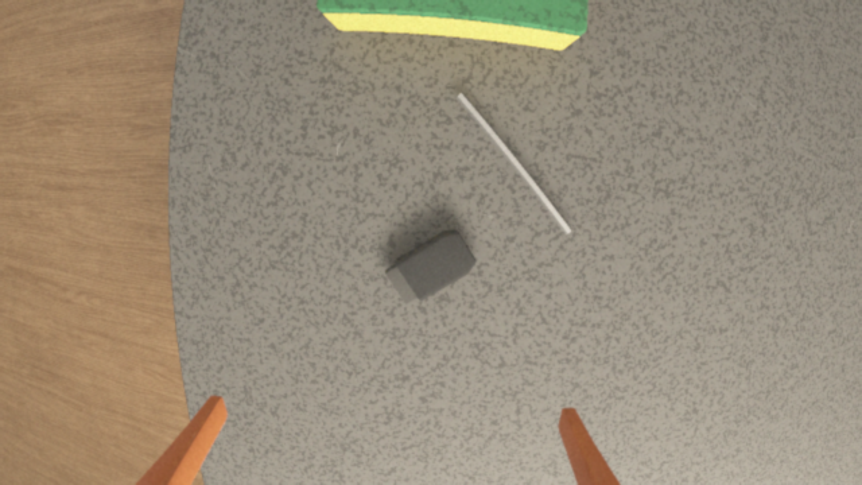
- how far is the hand from the driver bit at x=513, y=162 at the finger tips
Report lengths in centimetres. Number only.
= 13.4
- The plug at x=431, y=266: left or right of the hand?
= right
- From the wrist camera view, how far is the point at x=668, y=380 from the fingertips? Report lengths in centimetres. Number only.
= 19.8
- For a straight-on approach to the point at x=513, y=4, what lateral and vertical repositioning does the gripper need first? Report lengths in centimetres. Number only. Positive means right and down.
= [+4.5, -12.0]
- Could you tell me how far to the left or right the point at x=418, y=456 is from the fingers? Report lengths in centimetres. Number only. Count right as positive.
= +0.4
- Tell me whether the hand should shift up or down, as the wrist camera sees it, to point at the point at x=418, y=456.
= down
- Can you tell how far the plug at x=431, y=266 is from the camera? Report lengths in centimetres. Number only.
= 20.9
- Forward distance along the gripper's axis, fingertips to the point at x=418, y=456? Report lengths in centimetres. Number only.
= 10.3
